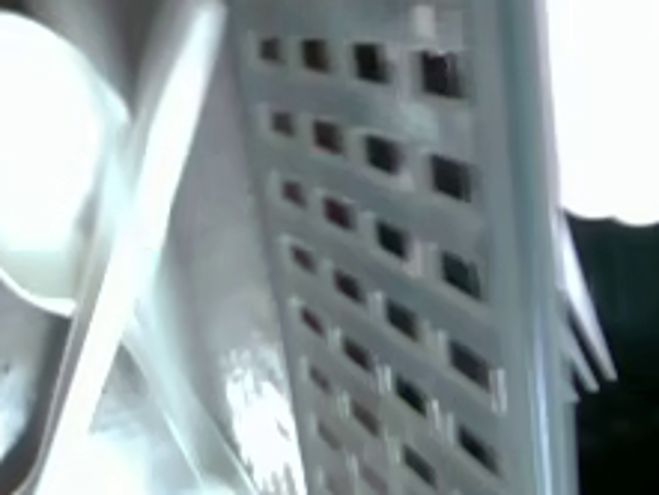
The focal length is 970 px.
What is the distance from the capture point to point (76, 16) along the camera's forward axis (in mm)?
180

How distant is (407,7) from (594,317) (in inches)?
4.84

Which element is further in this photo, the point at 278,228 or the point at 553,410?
the point at 278,228

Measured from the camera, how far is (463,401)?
146mm

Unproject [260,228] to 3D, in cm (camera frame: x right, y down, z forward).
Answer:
(-1.5, -0.4, 20.6)

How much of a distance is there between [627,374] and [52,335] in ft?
0.445

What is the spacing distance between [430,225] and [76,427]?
0.319 feet

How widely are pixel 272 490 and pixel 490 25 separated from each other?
0.450 ft

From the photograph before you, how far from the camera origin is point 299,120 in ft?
0.576

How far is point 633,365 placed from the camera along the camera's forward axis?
0.242m

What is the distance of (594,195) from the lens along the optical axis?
22.4 cm

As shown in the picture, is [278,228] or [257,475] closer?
[278,228]

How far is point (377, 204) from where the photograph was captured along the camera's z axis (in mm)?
157

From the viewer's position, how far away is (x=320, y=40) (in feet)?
0.522

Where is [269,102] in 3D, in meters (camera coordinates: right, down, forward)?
(-0.012, -0.027, 0.187)

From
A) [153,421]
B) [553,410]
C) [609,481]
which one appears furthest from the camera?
[609,481]

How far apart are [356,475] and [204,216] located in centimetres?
6.1

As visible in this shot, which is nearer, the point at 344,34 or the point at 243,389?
the point at 344,34

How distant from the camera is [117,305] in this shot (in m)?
0.195

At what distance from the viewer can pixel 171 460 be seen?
21.1 cm

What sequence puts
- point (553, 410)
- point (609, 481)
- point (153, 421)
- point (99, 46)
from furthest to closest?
1. point (609, 481)
2. point (153, 421)
3. point (99, 46)
4. point (553, 410)

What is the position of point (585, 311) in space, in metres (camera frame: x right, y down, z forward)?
(0.057, 0.015, 0.232)

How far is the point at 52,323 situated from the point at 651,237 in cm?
13.5
